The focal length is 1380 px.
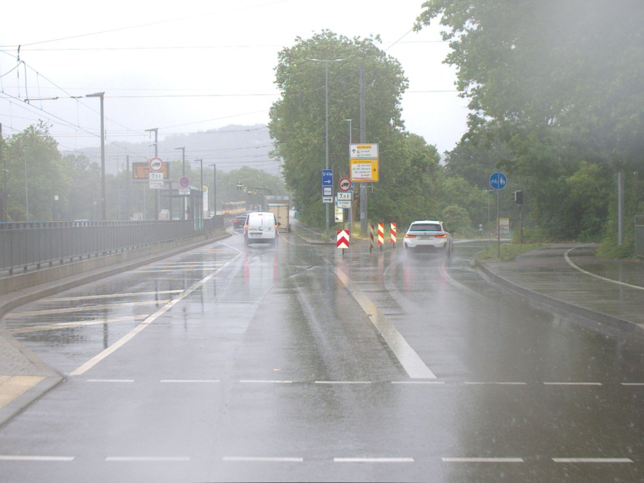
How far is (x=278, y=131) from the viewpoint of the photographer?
186 ft

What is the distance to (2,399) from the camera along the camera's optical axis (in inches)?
434

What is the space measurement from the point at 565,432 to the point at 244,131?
156 feet

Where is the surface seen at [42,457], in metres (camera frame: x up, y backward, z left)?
(-1.35, -8.69, 1.76)

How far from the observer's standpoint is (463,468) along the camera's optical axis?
337 inches

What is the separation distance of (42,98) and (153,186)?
4519 centimetres

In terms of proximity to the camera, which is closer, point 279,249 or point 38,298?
point 38,298

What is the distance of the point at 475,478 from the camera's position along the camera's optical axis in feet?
26.9

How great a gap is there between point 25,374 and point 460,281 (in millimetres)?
41117

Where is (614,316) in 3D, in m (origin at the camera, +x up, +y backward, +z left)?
(-1.07, -19.88, -4.20)

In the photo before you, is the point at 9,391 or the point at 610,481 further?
the point at 9,391

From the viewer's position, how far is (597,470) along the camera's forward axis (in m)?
8.46

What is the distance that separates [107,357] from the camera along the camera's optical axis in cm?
1476

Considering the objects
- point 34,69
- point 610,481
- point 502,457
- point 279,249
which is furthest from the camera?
point 279,249

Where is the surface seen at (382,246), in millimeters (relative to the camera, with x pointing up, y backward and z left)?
(-245, -60816, -2684)

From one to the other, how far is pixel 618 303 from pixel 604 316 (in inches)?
73.4

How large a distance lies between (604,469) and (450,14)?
31.6 m

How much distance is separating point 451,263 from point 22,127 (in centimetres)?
4286

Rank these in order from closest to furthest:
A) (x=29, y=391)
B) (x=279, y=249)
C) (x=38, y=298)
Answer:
1. (x=29, y=391)
2. (x=38, y=298)
3. (x=279, y=249)

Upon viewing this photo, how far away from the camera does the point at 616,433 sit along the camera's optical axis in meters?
9.87

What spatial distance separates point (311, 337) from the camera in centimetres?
5675

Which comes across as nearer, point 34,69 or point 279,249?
point 34,69

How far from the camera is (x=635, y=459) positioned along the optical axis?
28.8 ft
